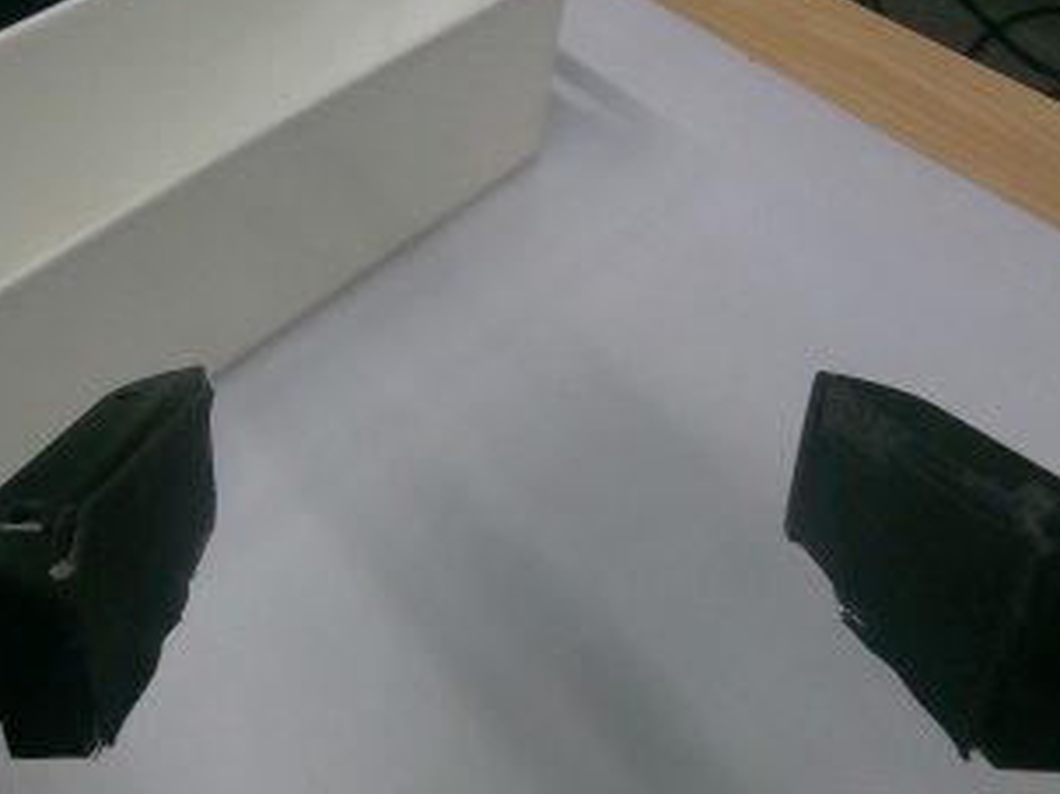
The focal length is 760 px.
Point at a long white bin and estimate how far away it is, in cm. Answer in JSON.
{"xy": [57, 218], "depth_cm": 29.1}
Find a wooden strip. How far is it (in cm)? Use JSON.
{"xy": [1051, 159], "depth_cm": 33.7}
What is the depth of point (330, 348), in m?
0.285
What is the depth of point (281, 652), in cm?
23.2
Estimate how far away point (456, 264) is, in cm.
30.1
